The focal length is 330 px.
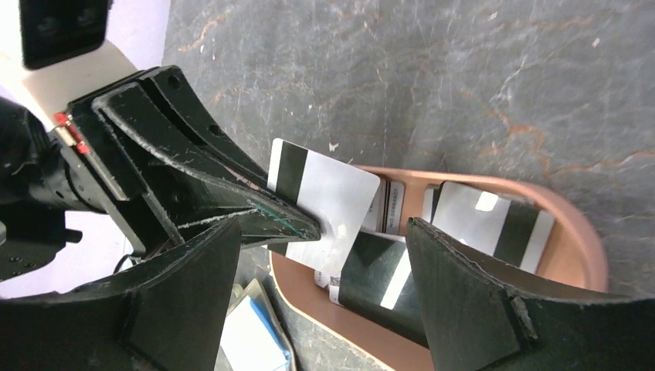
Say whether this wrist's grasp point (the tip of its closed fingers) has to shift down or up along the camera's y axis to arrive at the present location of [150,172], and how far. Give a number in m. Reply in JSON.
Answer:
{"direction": "up", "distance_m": 0.024}

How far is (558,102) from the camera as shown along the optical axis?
0.151 meters

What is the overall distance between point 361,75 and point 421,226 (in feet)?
0.487

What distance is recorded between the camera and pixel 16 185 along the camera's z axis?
20.8 cm

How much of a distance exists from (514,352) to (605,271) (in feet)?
0.341

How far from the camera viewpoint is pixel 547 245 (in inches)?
5.78

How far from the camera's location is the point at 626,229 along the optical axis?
134mm

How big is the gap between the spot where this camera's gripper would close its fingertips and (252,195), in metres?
0.044

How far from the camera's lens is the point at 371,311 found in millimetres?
211

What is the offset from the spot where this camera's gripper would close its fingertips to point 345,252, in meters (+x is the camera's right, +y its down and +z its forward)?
(0.013, 0.020, 0.038)

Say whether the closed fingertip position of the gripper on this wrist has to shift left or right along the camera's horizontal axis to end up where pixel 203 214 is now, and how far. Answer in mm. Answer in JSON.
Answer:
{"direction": "left", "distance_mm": 68}

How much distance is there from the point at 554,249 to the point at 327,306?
0.141 meters

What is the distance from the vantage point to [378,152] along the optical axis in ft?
0.752

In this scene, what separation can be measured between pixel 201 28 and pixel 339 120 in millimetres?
331

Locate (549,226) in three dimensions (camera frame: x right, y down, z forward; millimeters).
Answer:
(98, 17, 144)

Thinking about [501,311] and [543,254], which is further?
[543,254]

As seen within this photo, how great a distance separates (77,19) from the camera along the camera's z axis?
0.486 ft

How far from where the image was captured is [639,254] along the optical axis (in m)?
0.131

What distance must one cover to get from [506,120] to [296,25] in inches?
8.33

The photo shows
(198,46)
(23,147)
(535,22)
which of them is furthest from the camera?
(198,46)

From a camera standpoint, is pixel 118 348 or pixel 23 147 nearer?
pixel 118 348

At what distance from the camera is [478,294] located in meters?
0.079

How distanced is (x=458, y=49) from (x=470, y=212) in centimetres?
9.2

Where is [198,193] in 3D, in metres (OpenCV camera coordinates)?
(-0.071, 0.004, 0.186)

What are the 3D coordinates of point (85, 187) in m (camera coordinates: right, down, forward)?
(-0.135, 0.000, 0.186)

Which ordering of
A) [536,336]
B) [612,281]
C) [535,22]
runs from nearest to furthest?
[536,336]
[612,281]
[535,22]
